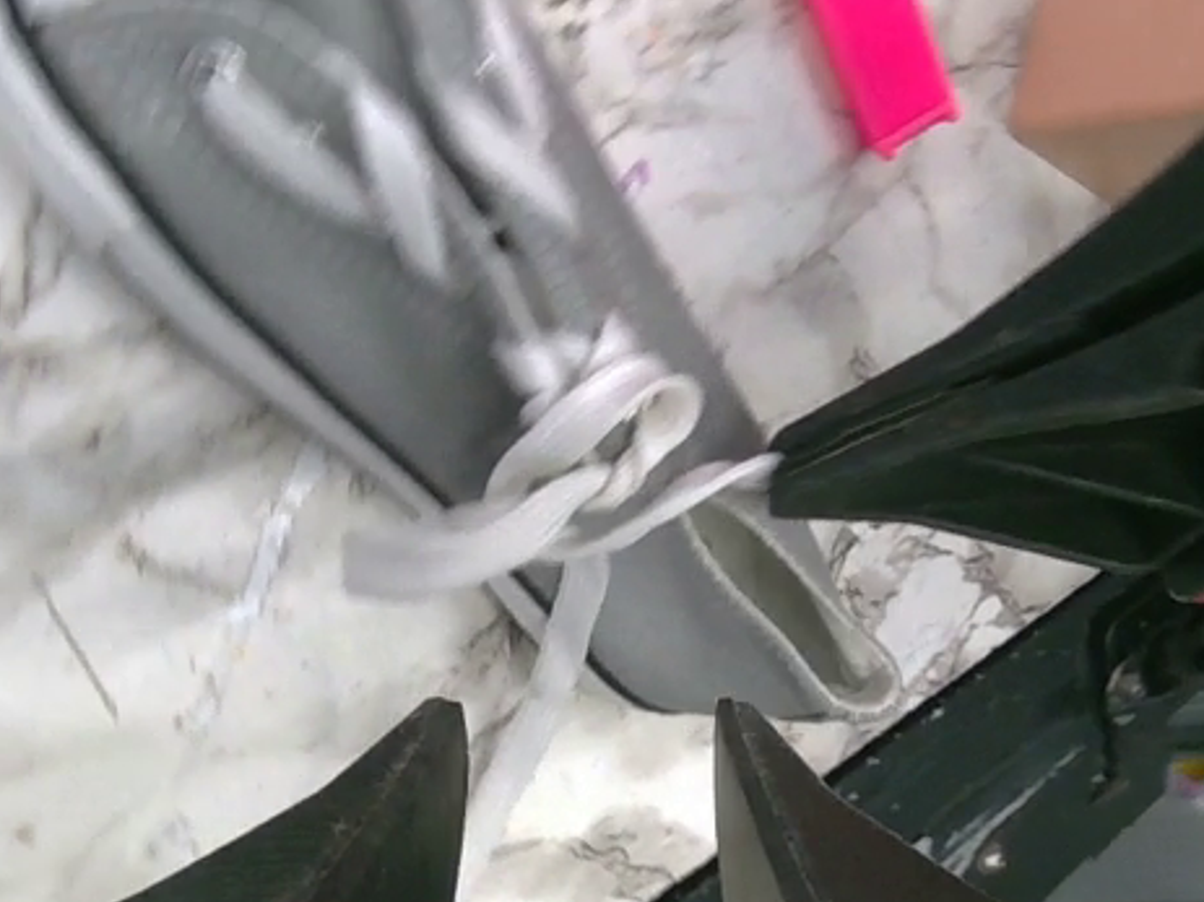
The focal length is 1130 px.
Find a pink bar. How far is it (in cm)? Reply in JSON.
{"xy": [903, 110], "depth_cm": 30.5}
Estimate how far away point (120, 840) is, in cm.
22.6
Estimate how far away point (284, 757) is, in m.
0.246
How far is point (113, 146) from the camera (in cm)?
17.6
